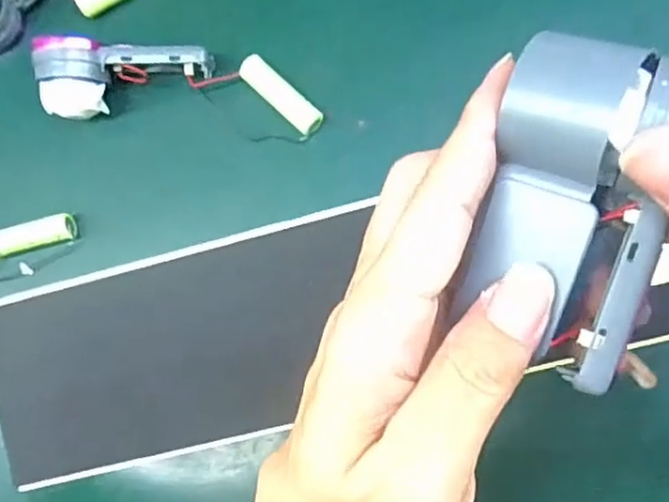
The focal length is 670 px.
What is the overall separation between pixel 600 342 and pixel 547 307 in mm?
17

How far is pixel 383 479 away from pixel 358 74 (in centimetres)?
25.1

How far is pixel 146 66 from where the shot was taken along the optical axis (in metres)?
0.368

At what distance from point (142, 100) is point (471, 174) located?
25.1 centimetres

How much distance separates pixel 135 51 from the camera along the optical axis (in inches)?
14.14

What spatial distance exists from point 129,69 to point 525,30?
20.7 centimetres

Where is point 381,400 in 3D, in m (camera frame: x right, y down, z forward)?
(0.013, 0.041, 0.176)

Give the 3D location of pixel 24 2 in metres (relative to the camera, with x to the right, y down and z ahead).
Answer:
(-0.173, -0.137, 0.388)

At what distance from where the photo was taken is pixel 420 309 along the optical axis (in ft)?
0.588

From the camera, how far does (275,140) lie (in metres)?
0.366

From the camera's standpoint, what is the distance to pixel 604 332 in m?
0.180

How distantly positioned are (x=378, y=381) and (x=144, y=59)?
0.251 m

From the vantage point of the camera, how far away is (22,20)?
391 millimetres

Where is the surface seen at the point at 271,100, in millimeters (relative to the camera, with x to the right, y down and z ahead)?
(-33, -78, 363)

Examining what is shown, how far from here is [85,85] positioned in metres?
0.363

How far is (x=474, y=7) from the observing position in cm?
36.2

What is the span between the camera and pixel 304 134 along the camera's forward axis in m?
0.359

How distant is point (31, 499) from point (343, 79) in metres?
0.294
